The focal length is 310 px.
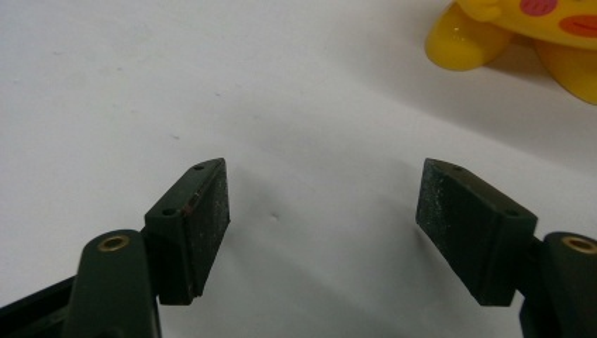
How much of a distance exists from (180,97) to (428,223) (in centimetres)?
11.4

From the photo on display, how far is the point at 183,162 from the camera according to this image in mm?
122

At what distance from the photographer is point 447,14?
138 millimetres

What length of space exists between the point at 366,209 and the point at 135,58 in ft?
0.431

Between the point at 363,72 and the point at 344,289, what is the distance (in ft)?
0.313

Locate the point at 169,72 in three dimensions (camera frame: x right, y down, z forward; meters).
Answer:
(-0.061, -0.046, 0.145)

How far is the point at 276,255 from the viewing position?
0.104 m

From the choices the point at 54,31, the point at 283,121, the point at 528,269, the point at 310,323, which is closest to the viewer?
the point at 528,269

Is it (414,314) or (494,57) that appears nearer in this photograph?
(414,314)

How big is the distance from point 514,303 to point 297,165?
8.0cm

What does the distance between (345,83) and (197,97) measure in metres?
0.067

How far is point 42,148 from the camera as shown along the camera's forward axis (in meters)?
0.127

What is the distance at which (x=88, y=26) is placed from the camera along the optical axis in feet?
0.531

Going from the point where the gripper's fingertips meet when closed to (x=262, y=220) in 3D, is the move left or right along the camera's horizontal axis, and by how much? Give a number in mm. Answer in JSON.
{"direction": "left", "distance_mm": 22}

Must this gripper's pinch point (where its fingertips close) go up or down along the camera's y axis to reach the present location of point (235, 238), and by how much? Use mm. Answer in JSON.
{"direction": "down", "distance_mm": 18}

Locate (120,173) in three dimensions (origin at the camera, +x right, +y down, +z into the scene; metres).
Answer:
(-0.070, 0.002, 0.121)

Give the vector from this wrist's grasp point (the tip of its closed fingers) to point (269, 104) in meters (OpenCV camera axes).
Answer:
(-0.021, -0.035, 0.022)

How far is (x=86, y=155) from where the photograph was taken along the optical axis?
4.92 inches

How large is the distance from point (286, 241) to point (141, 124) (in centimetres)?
8.1

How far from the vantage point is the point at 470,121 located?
128 mm

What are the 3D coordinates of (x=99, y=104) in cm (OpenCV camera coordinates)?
(-9.0, -2.9, 13.7)

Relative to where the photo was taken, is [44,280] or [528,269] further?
[44,280]

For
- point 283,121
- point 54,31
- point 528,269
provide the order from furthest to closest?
point 54,31
point 283,121
point 528,269

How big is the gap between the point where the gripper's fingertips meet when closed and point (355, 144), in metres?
0.025

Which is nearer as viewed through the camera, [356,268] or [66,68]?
[356,268]

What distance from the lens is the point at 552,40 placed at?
0.110 m

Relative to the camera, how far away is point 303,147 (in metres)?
0.124
